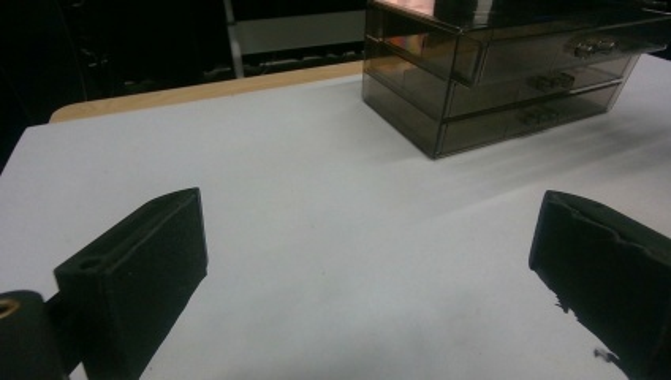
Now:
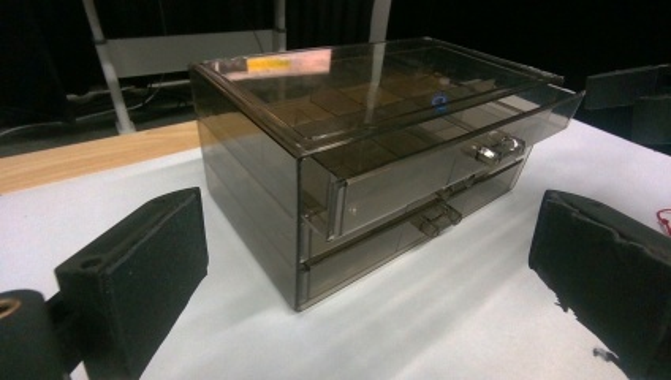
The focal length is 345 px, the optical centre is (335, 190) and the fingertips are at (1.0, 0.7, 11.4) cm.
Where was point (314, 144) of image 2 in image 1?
[467, 28]
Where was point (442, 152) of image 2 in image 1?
[550, 40]
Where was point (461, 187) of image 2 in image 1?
[561, 91]
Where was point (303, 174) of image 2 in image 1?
[458, 46]
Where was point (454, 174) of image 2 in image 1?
[556, 63]
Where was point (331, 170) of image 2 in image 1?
[477, 40]
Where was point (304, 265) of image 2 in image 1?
[445, 120]
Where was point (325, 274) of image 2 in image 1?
[455, 134]
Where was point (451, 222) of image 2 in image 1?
[550, 120]
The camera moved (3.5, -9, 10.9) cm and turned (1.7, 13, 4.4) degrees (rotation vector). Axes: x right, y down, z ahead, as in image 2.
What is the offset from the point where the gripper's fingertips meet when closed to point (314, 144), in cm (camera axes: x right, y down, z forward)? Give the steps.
In image 1: (467, 28)
Lens distortion: small
Without the rotation = (467, 28) rotated by (-1.7, -13, -4.4) degrees = (371, 42)
Disparity in y = 42 - 144 = -102 px
Pixels from centre = 42 - 190 = -148 px
Depth = (focal length * move down - pixels from centre * move ahead) / disparity = (345 * (-9) - (-148) * 10.9) / (-102) = (-3105 - (-1613.2)) / (-102) = -1491.8 / (-102) = 14.6 cm
Right of the camera = (x - centre x) * depth / focal length = (314 - 335) * 14.6 / 345 = -0.9 cm
Down from the camera = (y - centre y) * depth / focal length = (144 - 190) * 14.6 / 345 = -1.9 cm
Offset = (right, down, depth) - fingertips = (-0.9, -1.9, 14.6) - (1.0, 0.7, 11.4) = (-1.9, -2.6, 3.2) cm
Between the fingers? no
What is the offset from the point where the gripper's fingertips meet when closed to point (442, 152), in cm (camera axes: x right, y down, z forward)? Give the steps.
In image 1: (550, 40)
Lens distortion: small
Without the rotation = (550, 40) rotated by (-1.7, -13, -4.4) degrees = (442, 55)
Disparity in y = 55 - 152 = -97 px
Pixels from centre = 55 - 190 = -135 px
Depth = (focal length * move down - pixels from centre * move ahead) / disparity = (345 * (-9) - (-135) * 10.9) / (-97) = (-3105 - (-1471.5)) / (-97) = -1633.5 / (-97) = 16.8 cm
Right of the camera = (x - centre x) * depth / focal length = (442 - 335) * 16.8 / 345 = 5.2 cm
Down from the camera = (y - centre y) * depth / focal length = (152 - 190) * 16.8 / 345 = -1.9 cm
Offset = (right, down, depth) - fingertips = (5.2, -1.9, 16.8) - (1.0, 0.7, 11.4) = (4.2, -2.6, 5.4) cm
Between the fingers? no
